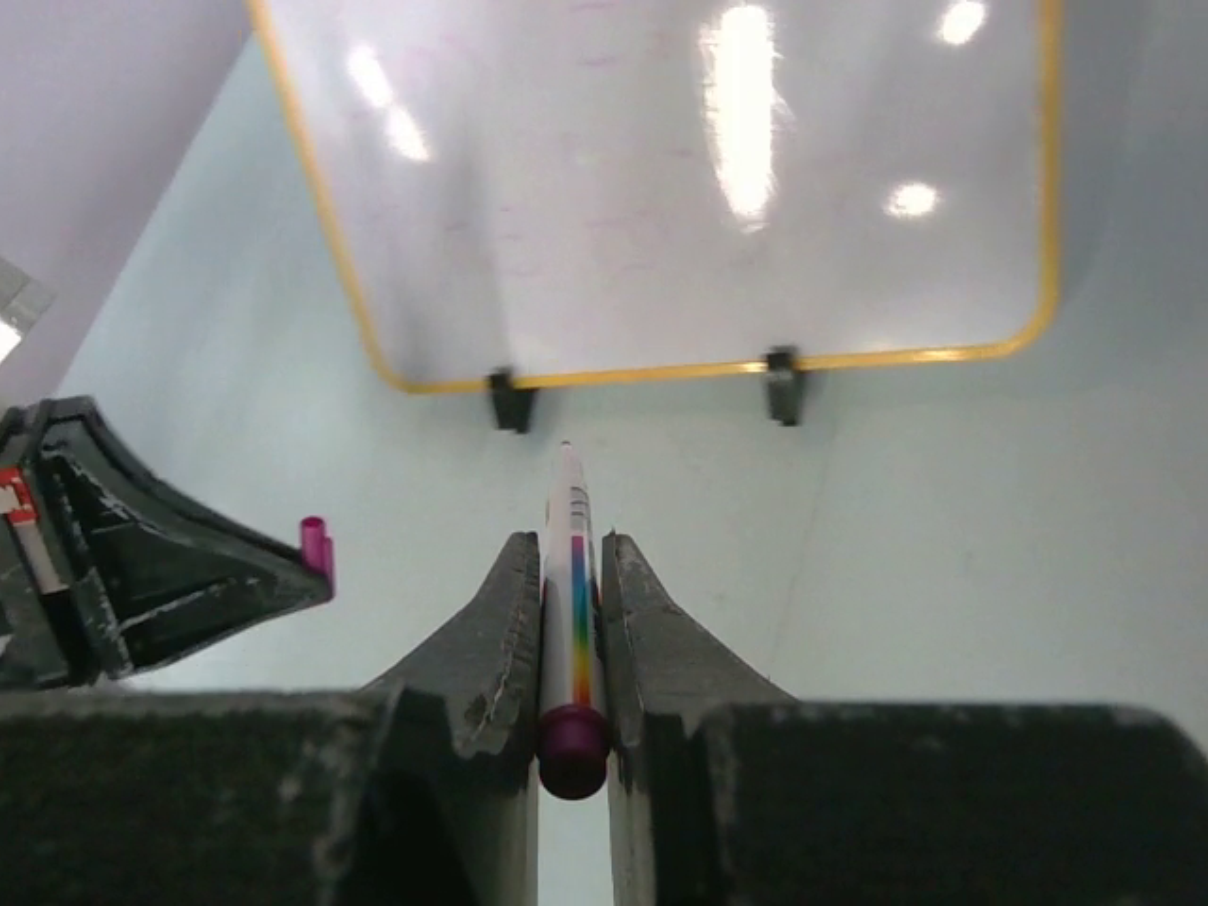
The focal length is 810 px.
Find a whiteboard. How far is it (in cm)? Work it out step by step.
Location: (648, 187)
Endpoints: (316, 196), (1056, 196)
Apparent span = 1056 - 316 = 740 px
Physical span ~ 35.1 cm
Distance from the camera = focal length * physical span / apparent span = 810 * 35.1 / 740 = 38.4 cm
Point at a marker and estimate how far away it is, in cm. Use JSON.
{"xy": [576, 735], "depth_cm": 9.1}
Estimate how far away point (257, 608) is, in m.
0.338
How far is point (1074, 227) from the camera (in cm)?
35.8
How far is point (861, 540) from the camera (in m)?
0.355
